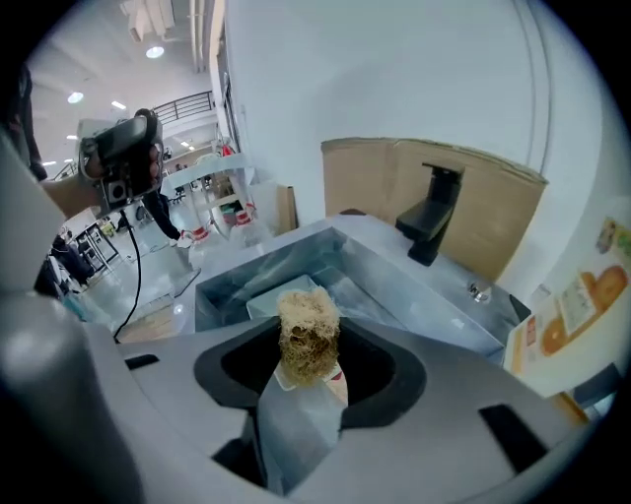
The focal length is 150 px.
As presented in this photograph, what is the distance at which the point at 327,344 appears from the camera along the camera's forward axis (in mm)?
88

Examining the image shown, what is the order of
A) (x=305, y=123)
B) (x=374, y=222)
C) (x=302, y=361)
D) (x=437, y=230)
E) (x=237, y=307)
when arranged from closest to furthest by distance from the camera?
(x=302, y=361)
(x=437, y=230)
(x=237, y=307)
(x=374, y=222)
(x=305, y=123)

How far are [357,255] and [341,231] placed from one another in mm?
67

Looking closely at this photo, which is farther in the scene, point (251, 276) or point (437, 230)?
point (251, 276)

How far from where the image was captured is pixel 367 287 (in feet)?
1.104

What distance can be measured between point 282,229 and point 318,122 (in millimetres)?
802

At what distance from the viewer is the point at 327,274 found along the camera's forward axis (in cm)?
41.5

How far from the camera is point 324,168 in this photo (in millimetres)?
536

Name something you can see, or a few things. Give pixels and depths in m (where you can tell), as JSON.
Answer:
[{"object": "black faucet", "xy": [434, 222], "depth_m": 0.132}, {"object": "pale green rectangular pan", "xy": [268, 304], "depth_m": 0.321}, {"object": "steel sink", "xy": [413, 295], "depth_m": 0.221}, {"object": "orange label", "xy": [577, 299]}]

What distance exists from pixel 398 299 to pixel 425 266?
8.2 cm

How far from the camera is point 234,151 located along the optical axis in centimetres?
337.2

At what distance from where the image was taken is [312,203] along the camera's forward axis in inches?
28.90

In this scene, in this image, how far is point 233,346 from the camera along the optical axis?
5.4 cm

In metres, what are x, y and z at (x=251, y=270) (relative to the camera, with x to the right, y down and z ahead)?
(-0.128, 0.053, 0.301)

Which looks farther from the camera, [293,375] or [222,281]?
[222,281]

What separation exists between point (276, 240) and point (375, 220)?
26.1 centimetres

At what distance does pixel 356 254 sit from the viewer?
32.8cm

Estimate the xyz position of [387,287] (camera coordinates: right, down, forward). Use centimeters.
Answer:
(15.3, 8.6, 27.4)
